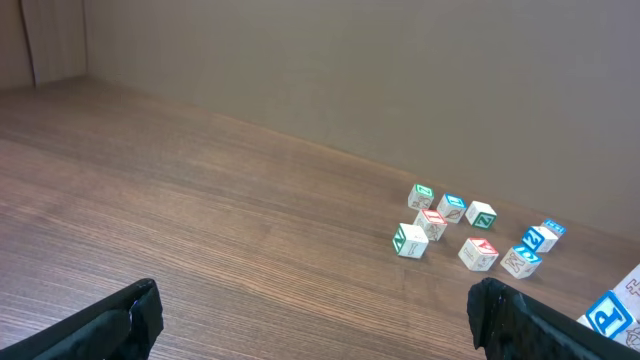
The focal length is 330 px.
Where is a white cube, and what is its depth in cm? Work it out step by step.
Pixel: (478, 254)
Opposite edges: (465, 242), (489, 266)
Apparent size = √((489 − 465)² + (266 − 242)²) = 34 px
True size ≈ 4.2 cm
Distance = focal length × true size / apparent size = 330 × 4.2 / 34 = 40.8 cm
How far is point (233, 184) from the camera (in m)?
0.436
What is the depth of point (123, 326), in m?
0.077
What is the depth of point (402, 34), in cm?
52.9
